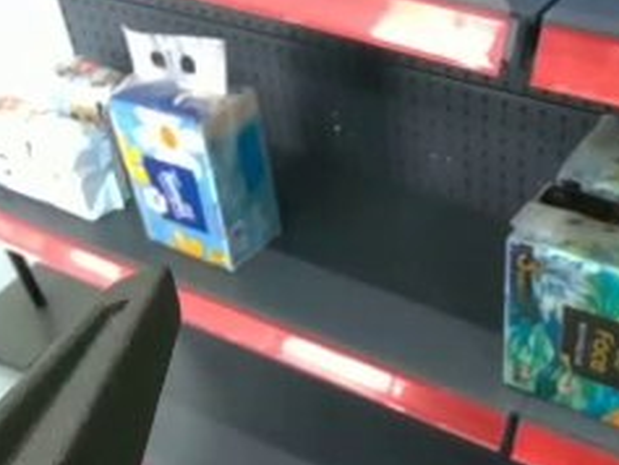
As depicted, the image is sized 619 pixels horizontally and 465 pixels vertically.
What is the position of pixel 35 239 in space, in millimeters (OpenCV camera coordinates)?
(-316, 11, 1079)

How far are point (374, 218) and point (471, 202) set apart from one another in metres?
0.116

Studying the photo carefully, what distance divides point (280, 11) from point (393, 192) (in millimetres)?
437

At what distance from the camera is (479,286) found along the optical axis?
91.6cm

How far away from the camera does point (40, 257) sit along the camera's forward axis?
1.083 meters

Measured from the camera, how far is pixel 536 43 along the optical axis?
562mm

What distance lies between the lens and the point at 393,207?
1039mm

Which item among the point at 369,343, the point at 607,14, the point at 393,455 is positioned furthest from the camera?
the point at 393,455

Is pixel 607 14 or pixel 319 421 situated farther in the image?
pixel 319 421

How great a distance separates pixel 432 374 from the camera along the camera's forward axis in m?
0.825

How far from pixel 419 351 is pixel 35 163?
0.525m

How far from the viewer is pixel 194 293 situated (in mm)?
957

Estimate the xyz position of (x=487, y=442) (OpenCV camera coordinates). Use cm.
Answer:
(17.0, 20.0, 79.0)

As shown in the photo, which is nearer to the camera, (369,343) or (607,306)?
(607,306)

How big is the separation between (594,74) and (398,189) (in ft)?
1.749

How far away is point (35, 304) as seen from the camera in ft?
5.426

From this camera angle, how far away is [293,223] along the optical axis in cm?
103.5

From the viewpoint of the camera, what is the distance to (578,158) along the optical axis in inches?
30.18

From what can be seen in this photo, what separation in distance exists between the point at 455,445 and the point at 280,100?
520 mm

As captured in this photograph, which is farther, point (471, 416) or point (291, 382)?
point (291, 382)

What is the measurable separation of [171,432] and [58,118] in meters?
0.467

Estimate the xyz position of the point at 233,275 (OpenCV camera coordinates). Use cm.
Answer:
(-7.9, 4.9, 97.4)

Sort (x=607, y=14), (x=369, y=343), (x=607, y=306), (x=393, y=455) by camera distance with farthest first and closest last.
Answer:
(x=393, y=455) > (x=369, y=343) > (x=607, y=306) > (x=607, y=14)
